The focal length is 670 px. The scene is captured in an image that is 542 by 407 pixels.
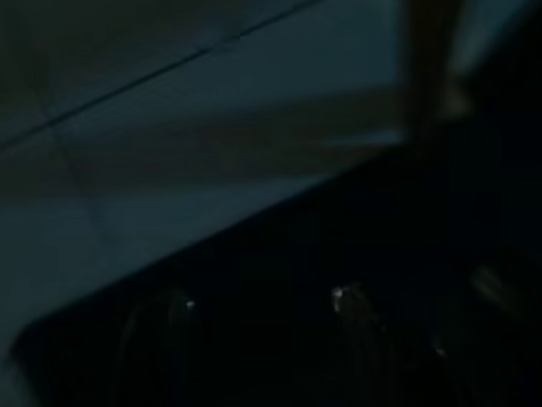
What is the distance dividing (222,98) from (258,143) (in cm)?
6.9

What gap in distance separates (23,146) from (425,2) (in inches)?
19.92

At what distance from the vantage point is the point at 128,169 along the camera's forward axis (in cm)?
75.5

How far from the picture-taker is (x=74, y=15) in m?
0.805

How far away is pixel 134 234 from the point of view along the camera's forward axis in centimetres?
73.7

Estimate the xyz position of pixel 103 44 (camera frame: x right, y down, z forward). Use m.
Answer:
(-0.205, -0.194, 0.796)

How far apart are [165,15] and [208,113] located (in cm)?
14.1

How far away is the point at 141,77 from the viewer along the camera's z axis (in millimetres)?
783

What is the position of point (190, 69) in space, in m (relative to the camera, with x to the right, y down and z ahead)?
(-0.097, -0.159, 0.785)

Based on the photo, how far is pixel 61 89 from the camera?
30.77 inches

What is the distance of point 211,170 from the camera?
75.5 cm

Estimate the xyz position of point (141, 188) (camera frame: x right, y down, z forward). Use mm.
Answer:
(-149, -17, 749)

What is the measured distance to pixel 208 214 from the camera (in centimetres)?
74.4

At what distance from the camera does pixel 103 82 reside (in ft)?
2.569

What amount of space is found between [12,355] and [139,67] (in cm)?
36.6

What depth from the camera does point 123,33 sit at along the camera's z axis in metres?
0.799

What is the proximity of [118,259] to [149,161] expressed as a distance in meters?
0.118

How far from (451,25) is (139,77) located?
16.39 inches
